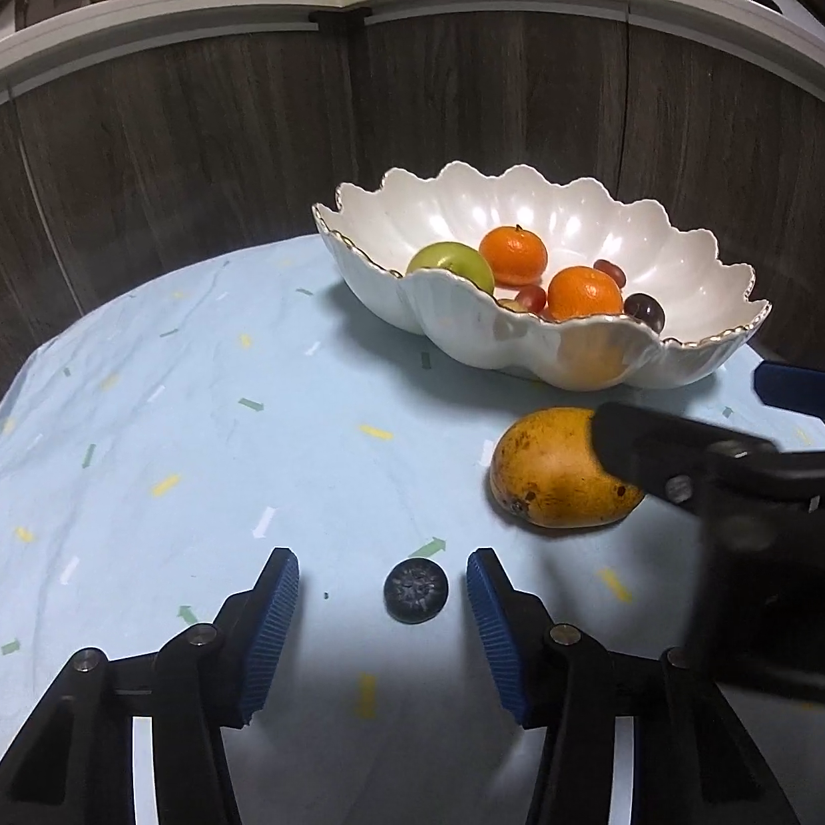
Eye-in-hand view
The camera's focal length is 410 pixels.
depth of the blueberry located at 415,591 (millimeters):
125
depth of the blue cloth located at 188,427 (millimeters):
192
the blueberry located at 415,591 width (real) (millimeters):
21
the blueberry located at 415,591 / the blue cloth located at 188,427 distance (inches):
5.5
